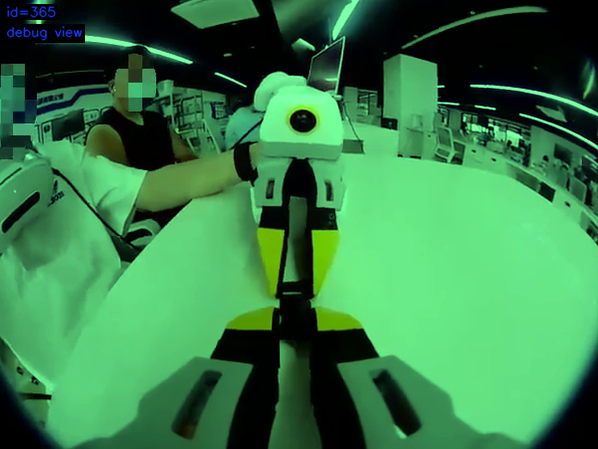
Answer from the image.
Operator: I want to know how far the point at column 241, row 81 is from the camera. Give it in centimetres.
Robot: 466cm
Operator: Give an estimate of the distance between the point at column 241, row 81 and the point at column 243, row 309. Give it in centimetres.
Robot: 623cm
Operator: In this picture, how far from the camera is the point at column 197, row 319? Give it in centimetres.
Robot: 12cm
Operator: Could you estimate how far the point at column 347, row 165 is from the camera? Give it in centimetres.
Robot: 48cm
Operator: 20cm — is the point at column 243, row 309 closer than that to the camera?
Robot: yes
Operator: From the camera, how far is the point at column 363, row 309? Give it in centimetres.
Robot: 14cm
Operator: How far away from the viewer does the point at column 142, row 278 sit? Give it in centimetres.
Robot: 15cm
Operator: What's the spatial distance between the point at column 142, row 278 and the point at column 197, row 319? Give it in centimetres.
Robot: 8cm
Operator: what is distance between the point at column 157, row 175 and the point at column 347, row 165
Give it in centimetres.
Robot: 41cm
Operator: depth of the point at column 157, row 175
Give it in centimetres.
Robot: 28cm
